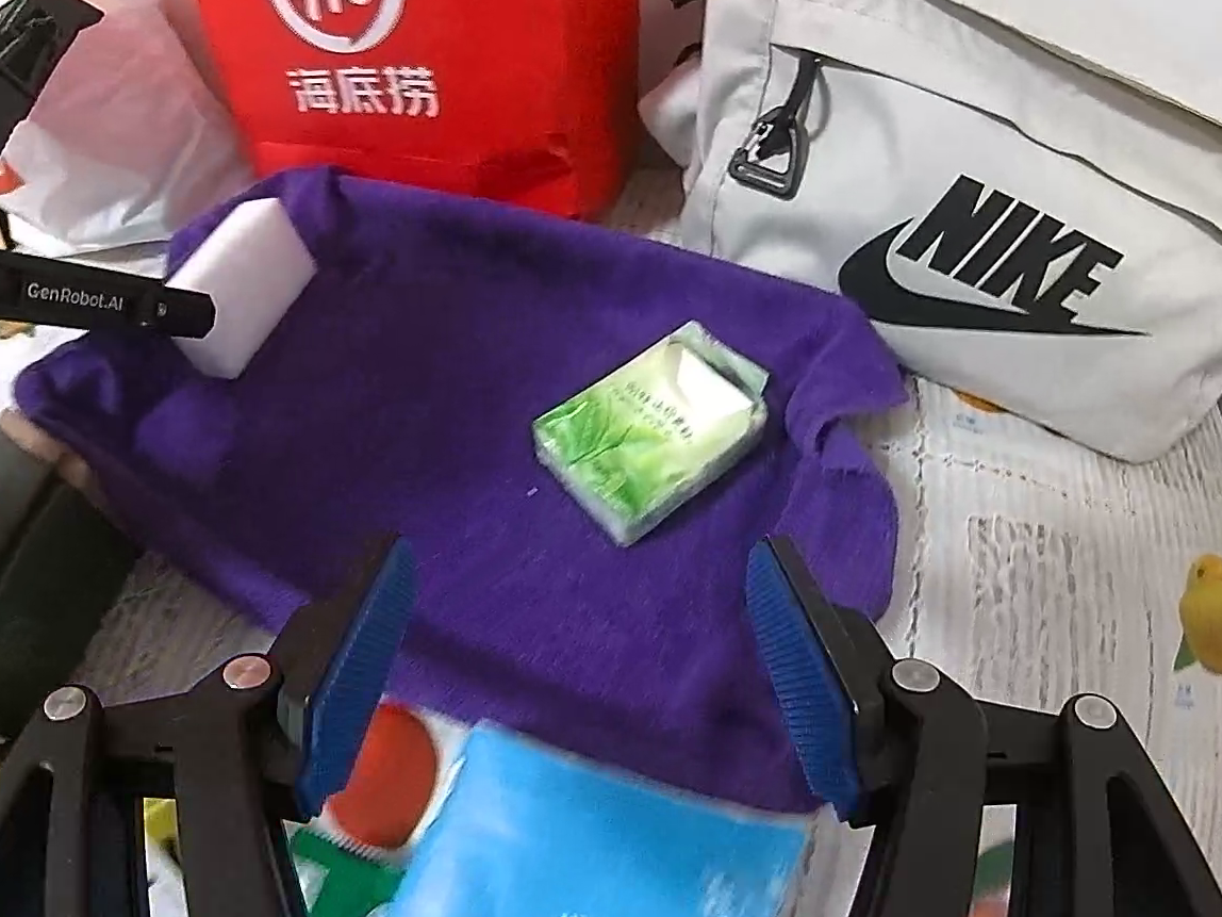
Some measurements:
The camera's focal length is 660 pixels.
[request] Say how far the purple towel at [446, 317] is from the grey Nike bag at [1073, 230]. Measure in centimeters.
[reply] 28.5 cm
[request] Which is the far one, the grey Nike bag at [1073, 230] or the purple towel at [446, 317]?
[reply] the purple towel
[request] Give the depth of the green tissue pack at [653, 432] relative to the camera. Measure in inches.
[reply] 9.3 in
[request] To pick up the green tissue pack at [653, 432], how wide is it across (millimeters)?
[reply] 57 mm
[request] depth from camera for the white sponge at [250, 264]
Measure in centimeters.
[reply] 28.4 cm
